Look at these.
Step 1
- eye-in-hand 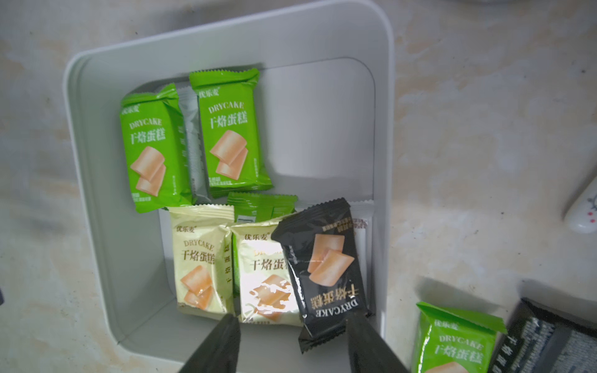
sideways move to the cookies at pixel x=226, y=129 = left 1.9in
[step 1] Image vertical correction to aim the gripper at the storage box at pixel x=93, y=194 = up
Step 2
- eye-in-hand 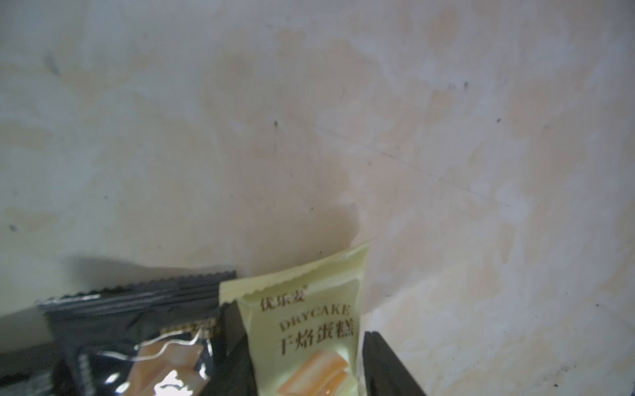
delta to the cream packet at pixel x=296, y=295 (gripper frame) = left 0.3in, up 1.1in, back 0.3in
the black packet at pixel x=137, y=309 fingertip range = 2.6in
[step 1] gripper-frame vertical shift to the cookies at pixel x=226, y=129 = up 2.4in
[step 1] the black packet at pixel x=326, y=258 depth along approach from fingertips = 1.4in
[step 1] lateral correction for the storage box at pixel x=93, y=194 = left
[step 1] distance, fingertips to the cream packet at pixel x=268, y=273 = 1.9in
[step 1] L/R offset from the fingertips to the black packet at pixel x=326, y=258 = right 0.7in
